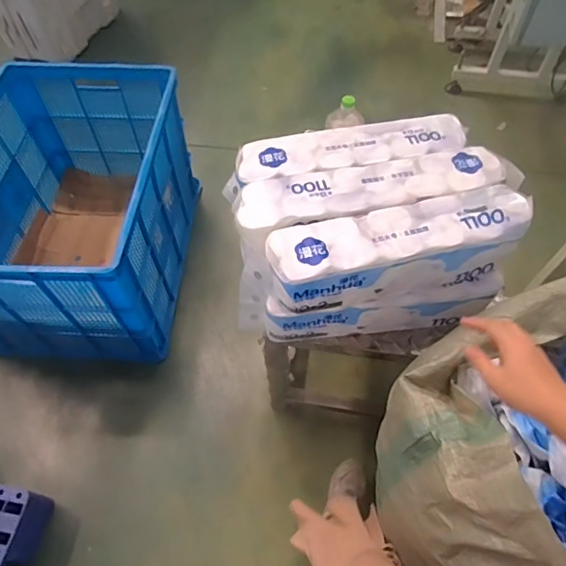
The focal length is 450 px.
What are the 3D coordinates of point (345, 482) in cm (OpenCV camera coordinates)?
(15.6, 49.8, 113.4)

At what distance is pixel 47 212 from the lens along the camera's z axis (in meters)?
1.664

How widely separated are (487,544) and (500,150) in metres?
1.700

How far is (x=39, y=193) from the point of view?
5.333ft

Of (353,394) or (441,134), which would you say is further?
(353,394)

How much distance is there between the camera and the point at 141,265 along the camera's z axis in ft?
4.029

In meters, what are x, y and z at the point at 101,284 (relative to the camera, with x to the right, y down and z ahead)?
(-0.423, 0.002, 1.056)

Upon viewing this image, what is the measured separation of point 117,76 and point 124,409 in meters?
1.036

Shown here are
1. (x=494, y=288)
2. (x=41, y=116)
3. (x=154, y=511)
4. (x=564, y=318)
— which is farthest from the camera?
(x=41, y=116)

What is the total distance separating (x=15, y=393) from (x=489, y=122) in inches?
87.57

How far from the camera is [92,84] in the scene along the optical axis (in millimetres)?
1492

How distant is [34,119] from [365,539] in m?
1.619

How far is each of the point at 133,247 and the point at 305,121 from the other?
131.0cm

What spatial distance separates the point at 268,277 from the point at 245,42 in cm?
229.7

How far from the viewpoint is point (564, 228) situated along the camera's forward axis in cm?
182.9

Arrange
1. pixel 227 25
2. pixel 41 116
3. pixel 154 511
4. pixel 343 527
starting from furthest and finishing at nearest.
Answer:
pixel 227 25
pixel 41 116
pixel 154 511
pixel 343 527

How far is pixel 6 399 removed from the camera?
54.36 inches

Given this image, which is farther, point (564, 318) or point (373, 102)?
point (373, 102)

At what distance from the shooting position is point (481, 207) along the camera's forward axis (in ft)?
2.545

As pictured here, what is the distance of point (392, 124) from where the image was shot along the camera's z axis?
90.8cm

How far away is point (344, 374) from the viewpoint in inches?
53.05

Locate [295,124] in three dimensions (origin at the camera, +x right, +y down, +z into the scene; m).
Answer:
(0.060, -0.760, 2.174)

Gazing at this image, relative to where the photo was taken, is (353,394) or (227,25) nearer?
(353,394)
